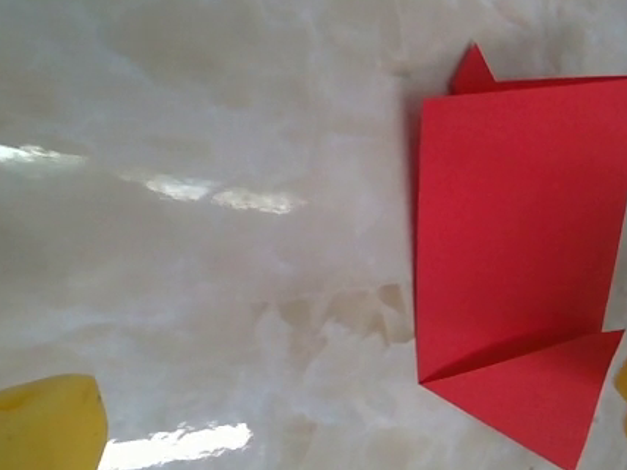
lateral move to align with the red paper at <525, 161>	Right by 4.8 centimetres
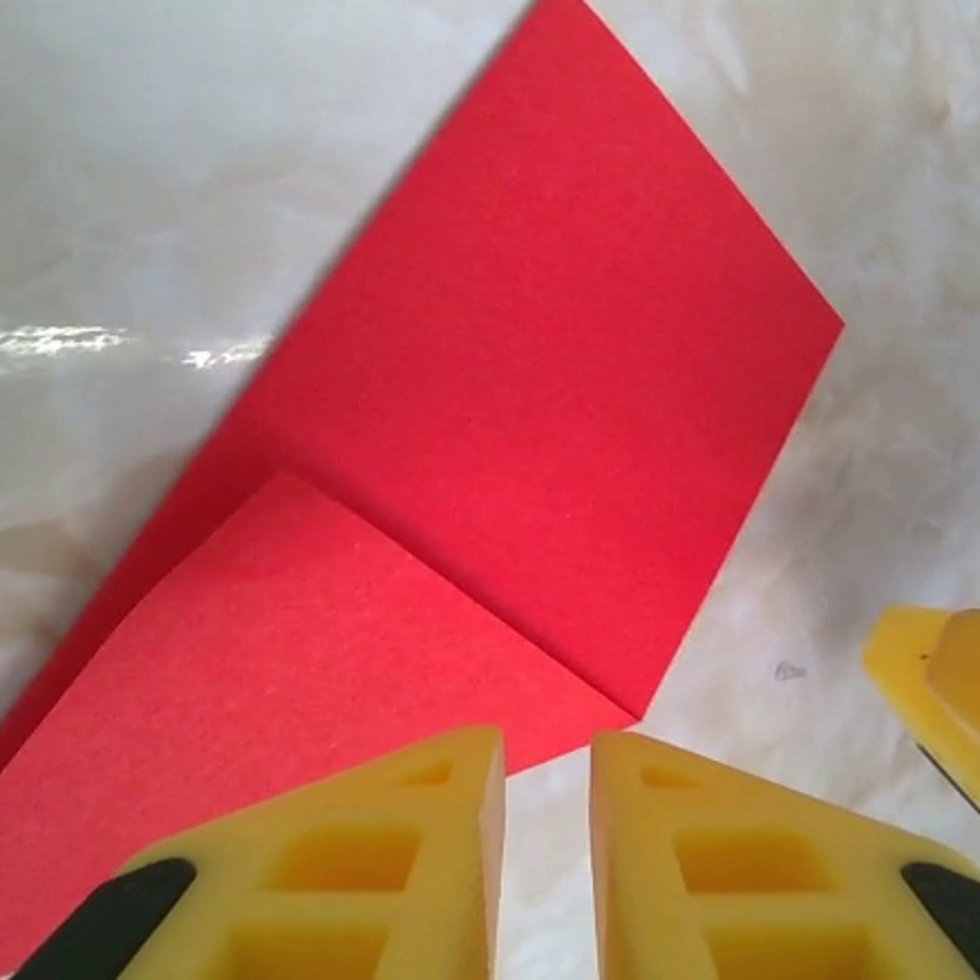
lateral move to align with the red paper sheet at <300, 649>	Left by 4.0 centimetres
